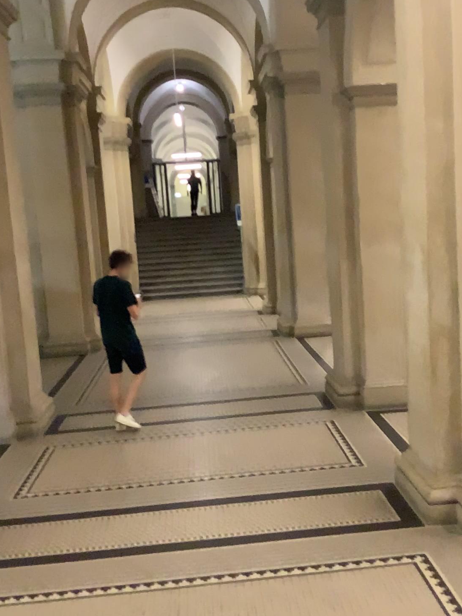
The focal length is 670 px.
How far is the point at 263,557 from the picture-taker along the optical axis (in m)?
4.02

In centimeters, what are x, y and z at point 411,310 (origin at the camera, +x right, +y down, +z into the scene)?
(122, 2, 451)

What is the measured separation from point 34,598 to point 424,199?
3.27 metres

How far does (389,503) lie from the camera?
14.9ft

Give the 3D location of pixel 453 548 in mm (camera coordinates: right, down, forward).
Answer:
(1310, 1415, 3959)

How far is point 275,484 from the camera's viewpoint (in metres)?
4.96

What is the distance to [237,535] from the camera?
4.31 metres

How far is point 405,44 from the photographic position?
4.16m

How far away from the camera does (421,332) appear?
4.40m

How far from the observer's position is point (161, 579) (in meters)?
3.86

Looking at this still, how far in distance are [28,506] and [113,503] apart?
62 centimetres

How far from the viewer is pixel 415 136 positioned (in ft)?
14.0

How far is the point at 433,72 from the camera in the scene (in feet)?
13.2

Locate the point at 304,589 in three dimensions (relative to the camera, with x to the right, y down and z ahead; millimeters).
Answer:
(396, 1518, 3651)
